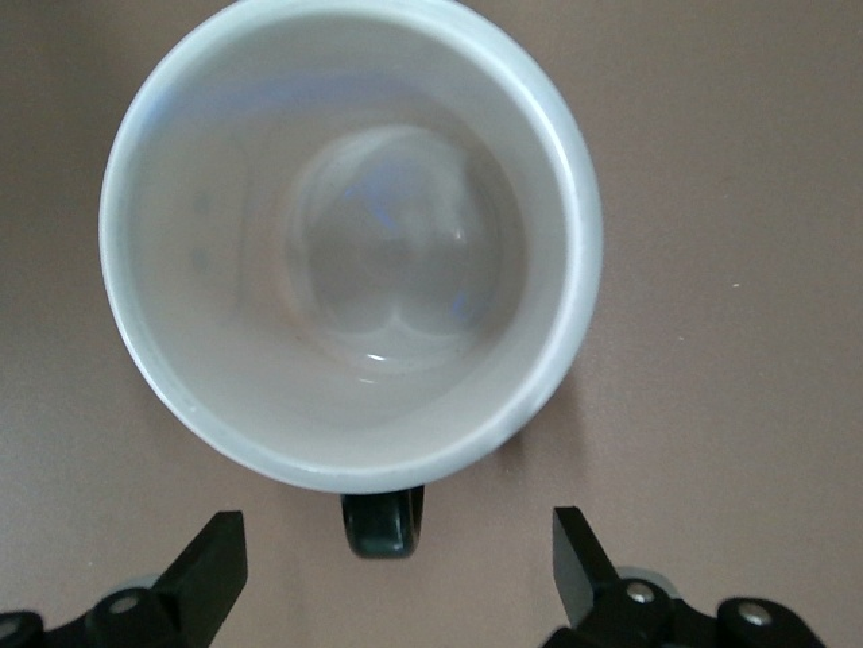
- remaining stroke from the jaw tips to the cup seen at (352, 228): 0.028 metres
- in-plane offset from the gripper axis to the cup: left by 0.017 metres, up by 0.091 metres
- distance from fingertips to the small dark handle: 0.042 metres
